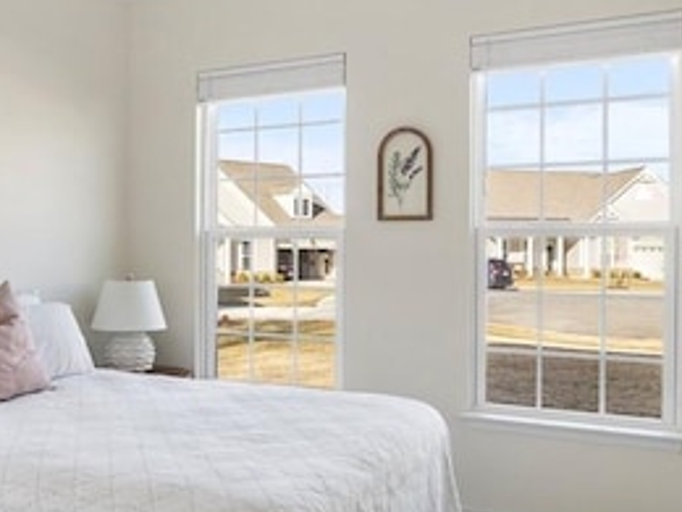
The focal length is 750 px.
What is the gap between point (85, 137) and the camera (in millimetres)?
4059

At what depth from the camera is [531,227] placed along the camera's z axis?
3.68 meters

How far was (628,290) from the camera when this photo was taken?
3.56 m

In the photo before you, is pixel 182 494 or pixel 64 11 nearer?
pixel 182 494

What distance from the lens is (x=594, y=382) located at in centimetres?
359

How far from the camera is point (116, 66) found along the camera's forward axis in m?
4.34

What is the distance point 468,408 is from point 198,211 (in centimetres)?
184

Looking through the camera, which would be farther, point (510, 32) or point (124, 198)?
point (124, 198)

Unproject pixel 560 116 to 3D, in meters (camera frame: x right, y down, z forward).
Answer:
(1.00, -0.64, 3.67)

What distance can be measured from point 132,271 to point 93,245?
338 millimetres

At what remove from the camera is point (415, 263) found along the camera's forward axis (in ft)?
12.4

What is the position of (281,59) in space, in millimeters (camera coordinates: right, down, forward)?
(-336, -1046, 4060)

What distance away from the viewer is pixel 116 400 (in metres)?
2.72

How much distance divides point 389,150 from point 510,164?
0.58 meters

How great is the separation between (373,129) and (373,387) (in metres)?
1.31

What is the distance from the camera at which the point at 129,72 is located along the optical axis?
4428 mm

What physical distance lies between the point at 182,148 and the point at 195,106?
249mm

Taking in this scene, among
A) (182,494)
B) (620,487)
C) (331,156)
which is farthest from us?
(331,156)

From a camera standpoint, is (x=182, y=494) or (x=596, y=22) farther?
(x=596, y=22)

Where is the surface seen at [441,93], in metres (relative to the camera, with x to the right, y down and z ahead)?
(0.47, -0.78, 3.76)

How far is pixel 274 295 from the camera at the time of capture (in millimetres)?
4175

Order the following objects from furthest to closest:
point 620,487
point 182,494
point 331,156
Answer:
point 331,156, point 620,487, point 182,494

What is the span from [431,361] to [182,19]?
93.6 inches
